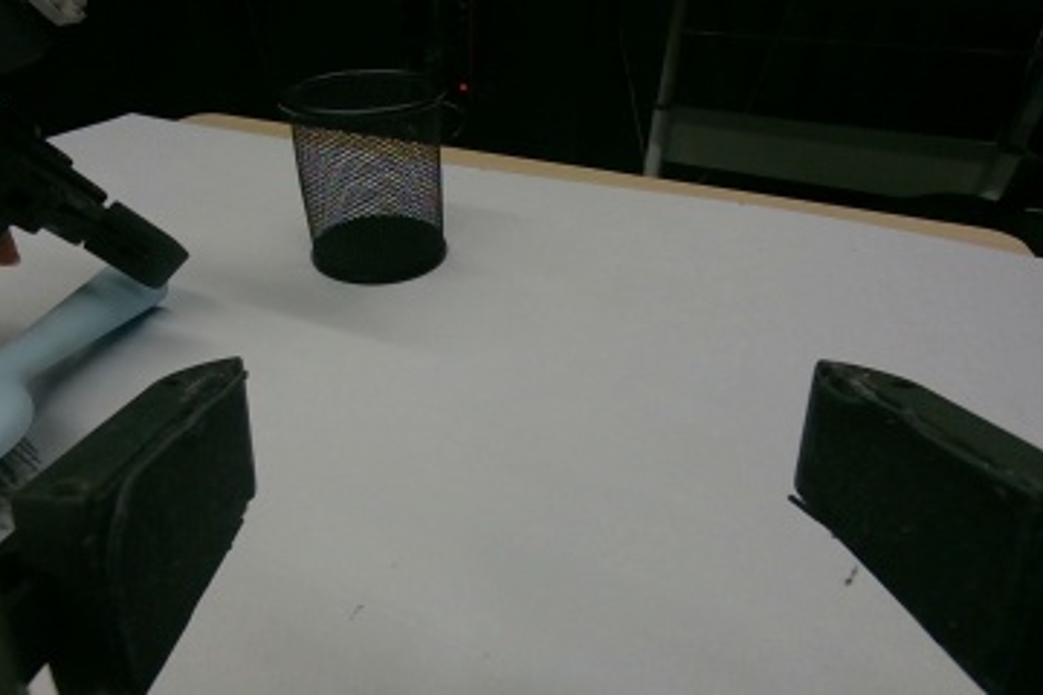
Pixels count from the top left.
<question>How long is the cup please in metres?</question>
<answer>roughly 0.128 meters</answer>
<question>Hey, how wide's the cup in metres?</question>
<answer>roughly 0.077 meters</answer>
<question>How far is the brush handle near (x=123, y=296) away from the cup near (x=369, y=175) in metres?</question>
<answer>roughly 0.135 meters</answer>
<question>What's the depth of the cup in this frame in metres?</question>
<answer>roughly 0.323 meters</answer>
